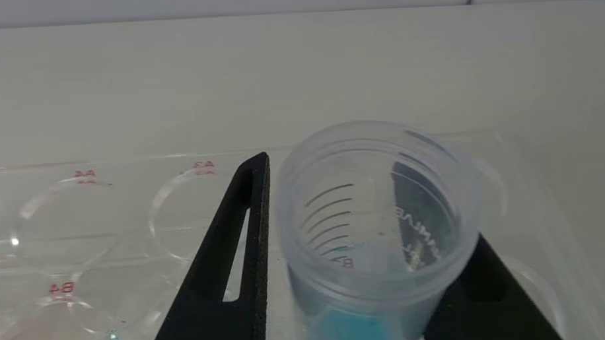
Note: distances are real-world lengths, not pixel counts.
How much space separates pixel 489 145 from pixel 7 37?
11.68 inches

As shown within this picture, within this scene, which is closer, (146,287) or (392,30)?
(146,287)

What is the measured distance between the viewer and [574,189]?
214 mm

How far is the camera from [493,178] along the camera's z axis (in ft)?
0.709

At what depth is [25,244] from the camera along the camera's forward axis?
187mm

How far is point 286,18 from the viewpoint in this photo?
28.6 cm

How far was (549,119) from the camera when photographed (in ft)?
0.788

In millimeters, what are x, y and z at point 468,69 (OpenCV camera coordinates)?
(101, -61, 262)

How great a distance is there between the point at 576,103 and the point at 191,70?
226mm

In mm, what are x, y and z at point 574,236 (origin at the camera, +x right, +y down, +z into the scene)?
(128, 31, 198)

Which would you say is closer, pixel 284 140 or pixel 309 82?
pixel 284 140

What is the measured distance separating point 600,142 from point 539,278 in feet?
0.318

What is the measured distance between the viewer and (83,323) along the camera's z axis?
16.7cm

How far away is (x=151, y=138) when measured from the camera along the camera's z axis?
0.737 feet

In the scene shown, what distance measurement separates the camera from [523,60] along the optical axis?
0.881ft

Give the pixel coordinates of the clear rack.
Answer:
(78, 216)

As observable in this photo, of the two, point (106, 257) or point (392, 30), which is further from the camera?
point (392, 30)

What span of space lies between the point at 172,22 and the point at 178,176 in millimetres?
123
